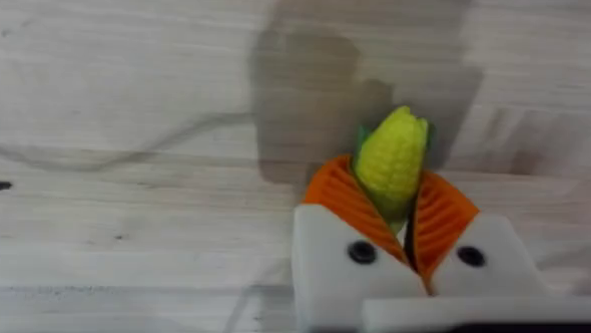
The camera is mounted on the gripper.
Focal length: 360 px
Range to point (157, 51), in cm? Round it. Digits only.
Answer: 16
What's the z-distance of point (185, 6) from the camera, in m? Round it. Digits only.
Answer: 0.15
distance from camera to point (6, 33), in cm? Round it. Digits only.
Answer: 15
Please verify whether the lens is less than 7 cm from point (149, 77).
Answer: no
